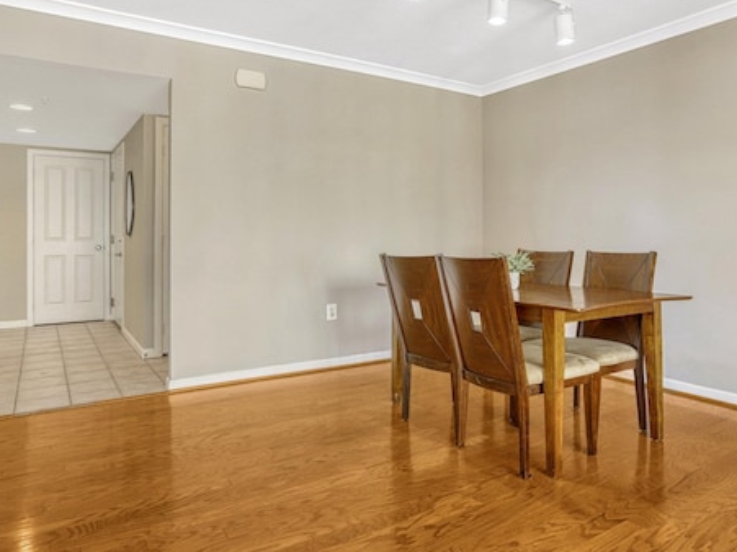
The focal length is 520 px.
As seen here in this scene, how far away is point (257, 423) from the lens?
275cm

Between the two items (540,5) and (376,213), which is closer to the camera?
(540,5)

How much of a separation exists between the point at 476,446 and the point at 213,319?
6.13 feet

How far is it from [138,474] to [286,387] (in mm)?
1310

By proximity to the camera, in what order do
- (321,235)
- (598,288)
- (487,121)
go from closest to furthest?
(598,288), (321,235), (487,121)

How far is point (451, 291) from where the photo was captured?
7.47 ft

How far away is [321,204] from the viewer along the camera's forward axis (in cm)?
380

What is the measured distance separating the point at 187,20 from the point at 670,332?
352 centimetres

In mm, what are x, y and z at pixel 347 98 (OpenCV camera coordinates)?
(-158, -1334, 3853)

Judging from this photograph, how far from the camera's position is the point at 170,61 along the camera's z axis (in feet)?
10.4

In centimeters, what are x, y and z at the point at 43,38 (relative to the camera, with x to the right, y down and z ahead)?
(-179, -131, 281)

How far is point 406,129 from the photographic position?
13.7 ft

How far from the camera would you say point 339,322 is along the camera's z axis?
3934mm

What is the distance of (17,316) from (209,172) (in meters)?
3.89

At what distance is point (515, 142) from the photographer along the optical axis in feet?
14.0

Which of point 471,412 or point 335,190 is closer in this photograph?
point 471,412

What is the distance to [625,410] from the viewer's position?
2.94m

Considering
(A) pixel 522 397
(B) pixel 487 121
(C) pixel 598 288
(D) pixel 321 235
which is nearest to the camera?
(A) pixel 522 397

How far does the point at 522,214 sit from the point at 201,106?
259 cm

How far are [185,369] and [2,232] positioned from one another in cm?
378

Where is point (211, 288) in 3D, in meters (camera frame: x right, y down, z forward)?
(-1.02, 0.07, 3.41)

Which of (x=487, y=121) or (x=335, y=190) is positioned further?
(x=487, y=121)

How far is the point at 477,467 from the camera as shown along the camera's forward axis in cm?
220
